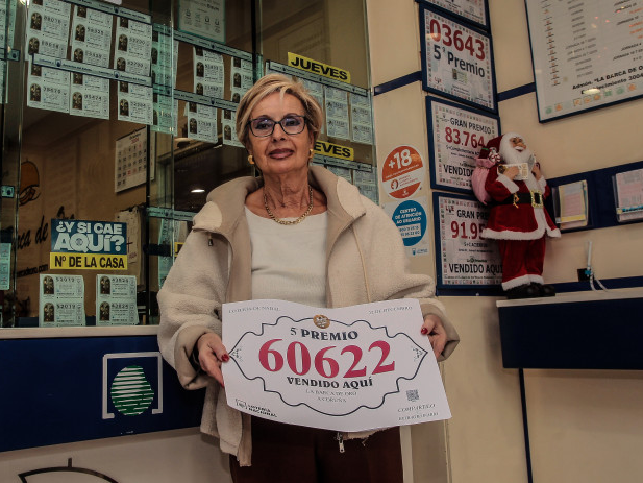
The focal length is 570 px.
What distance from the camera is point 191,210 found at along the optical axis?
7.82ft

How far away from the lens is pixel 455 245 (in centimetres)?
289

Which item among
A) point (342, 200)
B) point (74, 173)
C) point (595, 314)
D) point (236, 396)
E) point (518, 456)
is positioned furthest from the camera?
point (518, 456)

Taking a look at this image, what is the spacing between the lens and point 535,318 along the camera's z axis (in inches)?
109

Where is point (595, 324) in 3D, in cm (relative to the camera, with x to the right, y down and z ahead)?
(120, 37, 256)

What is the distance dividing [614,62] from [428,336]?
87.4 inches

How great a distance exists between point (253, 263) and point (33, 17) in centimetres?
124

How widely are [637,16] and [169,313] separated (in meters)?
2.75

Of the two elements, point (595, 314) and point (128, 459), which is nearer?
point (128, 459)

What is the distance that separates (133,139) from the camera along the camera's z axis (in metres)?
2.23

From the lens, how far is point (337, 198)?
5.56 feet

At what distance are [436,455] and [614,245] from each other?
1.36 metres

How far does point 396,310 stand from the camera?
1.48 metres

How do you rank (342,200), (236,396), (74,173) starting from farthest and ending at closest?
1. (74,173)
2. (342,200)
3. (236,396)

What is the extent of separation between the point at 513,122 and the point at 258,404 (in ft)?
8.30

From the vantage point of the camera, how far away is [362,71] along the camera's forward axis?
3238 mm

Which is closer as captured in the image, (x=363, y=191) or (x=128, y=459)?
(x=128, y=459)

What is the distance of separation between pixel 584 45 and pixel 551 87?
25cm

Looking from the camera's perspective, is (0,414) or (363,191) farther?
(363,191)

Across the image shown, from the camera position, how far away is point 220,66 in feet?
8.56

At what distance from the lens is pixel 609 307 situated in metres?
2.52

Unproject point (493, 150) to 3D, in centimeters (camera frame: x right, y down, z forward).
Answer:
(88, -47, 298)

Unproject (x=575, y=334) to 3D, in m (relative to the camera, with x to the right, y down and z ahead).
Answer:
(1.15, 0.42, 2.62)
